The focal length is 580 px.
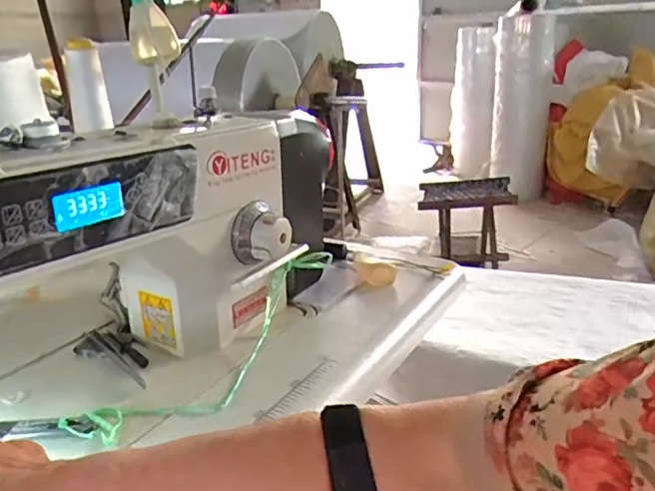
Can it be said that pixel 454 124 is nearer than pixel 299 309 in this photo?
No

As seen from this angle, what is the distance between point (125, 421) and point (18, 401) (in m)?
0.099

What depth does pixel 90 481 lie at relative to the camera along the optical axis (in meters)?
0.299

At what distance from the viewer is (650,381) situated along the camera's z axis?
0.222 m

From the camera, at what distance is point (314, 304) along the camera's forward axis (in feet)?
2.045

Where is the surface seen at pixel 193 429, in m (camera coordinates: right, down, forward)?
(-0.104, 0.143, 0.450)

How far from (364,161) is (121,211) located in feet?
6.036

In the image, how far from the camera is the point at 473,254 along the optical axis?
5.147 ft

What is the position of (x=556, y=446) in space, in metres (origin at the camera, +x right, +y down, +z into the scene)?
(0.095, 0.084, 0.241)

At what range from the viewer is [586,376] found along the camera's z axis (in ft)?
0.843

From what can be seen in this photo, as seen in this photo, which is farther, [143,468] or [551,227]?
[551,227]

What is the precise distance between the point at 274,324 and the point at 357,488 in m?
0.301

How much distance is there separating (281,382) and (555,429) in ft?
0.952

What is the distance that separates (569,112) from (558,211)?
360 mm

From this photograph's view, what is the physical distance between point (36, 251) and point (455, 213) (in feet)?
3.648

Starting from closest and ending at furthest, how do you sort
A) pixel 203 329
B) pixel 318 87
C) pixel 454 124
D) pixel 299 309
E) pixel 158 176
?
pixel 158 176, pixel 203 329, pixel 299 309, pixel 318 87, pixel 454 124

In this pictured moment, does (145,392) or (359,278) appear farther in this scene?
(359,278)

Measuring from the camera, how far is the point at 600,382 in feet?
0.804

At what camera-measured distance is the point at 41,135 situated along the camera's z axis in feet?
1.361

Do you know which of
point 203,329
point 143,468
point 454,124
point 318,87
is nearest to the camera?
point 143,468

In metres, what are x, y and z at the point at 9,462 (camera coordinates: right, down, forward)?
(-0.177, 0.121, 0.323)

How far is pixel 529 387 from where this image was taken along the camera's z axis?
0.908ft

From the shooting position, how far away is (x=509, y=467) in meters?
0.257
